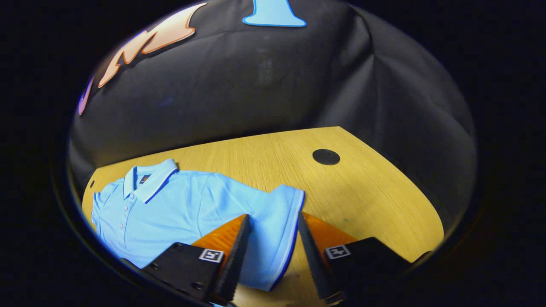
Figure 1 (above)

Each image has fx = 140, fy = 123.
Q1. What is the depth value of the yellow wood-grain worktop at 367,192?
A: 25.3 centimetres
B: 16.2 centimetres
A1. B: 16.2 centimetres

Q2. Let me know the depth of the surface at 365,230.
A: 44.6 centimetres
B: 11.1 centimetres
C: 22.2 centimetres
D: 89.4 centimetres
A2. B: 11.1 centimetres

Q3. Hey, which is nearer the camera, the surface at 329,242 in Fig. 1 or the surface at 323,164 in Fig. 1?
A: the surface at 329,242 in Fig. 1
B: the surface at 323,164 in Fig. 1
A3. A: the surface at 329,242 in Fig. 1

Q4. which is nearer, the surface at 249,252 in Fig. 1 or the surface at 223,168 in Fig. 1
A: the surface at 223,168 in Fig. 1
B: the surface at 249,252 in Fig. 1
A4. B: the surface at 249,252 in Fig. 1

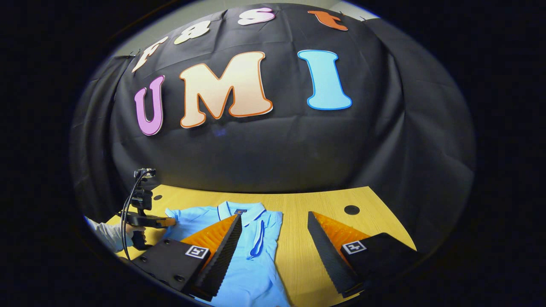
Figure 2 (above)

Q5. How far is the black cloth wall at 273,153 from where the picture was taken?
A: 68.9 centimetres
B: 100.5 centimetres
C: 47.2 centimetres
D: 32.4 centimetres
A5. C: 47.2 centimetres

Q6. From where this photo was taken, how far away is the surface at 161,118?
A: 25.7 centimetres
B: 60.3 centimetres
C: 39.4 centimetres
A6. C: 39.4 centimetres

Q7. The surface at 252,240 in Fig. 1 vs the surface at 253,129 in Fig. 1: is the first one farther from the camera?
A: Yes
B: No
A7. B: No

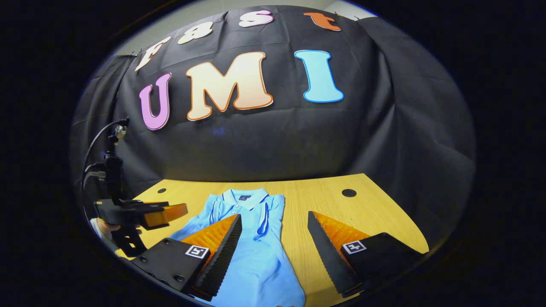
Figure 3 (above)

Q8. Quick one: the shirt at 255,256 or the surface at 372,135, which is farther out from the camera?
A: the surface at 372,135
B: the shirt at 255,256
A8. A: the surface at 372,135

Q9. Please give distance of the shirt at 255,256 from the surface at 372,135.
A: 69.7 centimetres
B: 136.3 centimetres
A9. A: 69.7 centimetres

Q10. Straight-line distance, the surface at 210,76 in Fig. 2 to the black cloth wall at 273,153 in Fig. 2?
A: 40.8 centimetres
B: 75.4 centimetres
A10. A: 40.8 centimetres

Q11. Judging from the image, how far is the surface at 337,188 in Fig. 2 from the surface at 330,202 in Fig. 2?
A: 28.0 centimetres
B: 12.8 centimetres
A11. B: 12.8 centimetres

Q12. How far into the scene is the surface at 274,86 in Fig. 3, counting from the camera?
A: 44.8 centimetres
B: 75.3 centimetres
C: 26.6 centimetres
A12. A: 44.8 centimetres

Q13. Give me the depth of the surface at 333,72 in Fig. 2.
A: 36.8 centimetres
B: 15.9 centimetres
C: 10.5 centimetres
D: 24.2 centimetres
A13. A: 36.8 centimetres

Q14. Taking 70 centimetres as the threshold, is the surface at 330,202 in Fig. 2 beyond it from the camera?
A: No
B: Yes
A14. A: No

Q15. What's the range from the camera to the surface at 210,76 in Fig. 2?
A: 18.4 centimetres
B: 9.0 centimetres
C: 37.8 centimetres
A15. C: 37.8 centimetres

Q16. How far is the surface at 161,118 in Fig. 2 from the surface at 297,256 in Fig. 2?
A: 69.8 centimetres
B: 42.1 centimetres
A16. A: 69.8 centimetres

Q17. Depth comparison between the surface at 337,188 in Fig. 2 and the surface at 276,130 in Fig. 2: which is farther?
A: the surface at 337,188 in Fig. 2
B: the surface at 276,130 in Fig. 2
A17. A: the surface at 337,188 in Fig. 2

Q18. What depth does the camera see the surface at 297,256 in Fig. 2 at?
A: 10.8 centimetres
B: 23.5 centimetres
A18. B: 23.5 centimetres

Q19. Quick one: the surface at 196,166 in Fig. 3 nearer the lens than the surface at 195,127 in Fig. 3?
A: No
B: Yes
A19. A: No

